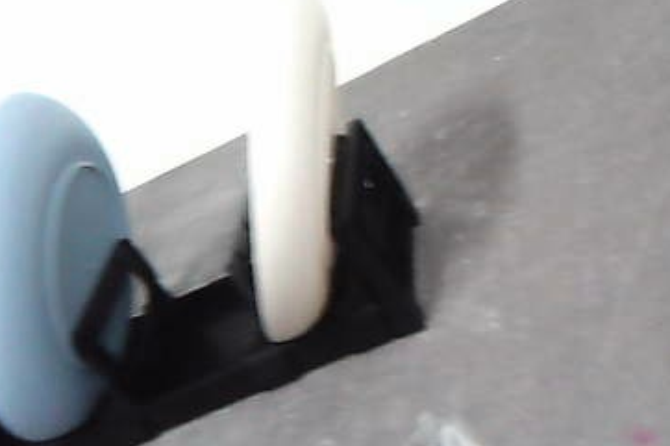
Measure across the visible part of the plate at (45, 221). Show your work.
Real size ~ 17.8 cm
Edges: (12, 433), (60, 104)
Apparent size = sqrt((60 - 12)**2 + (433 - 104)**2) = 332 px
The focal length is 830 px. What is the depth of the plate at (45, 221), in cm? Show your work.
Distance = focal length * real size / apparent size = 830 * 17.8 / 332 = 44.5 cm
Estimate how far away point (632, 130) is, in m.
0.49
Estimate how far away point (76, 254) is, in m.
0.46
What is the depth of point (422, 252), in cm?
50.1
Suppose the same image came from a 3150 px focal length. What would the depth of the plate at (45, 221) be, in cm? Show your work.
Distance = focal length * real size / apparent size = 3150 * 17.8 / 332 = 168.9 cm
